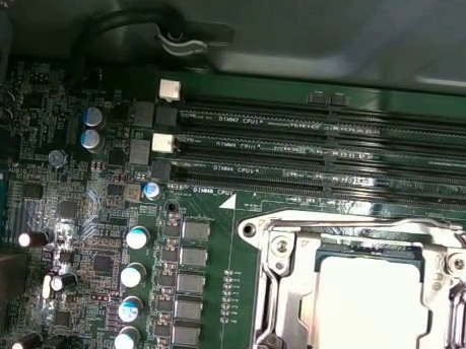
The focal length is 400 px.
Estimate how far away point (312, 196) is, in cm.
16.2
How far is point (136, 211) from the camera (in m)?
0.165
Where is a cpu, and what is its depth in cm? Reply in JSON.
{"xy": [369, 311], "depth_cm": 15.3}
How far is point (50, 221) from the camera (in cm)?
16.6
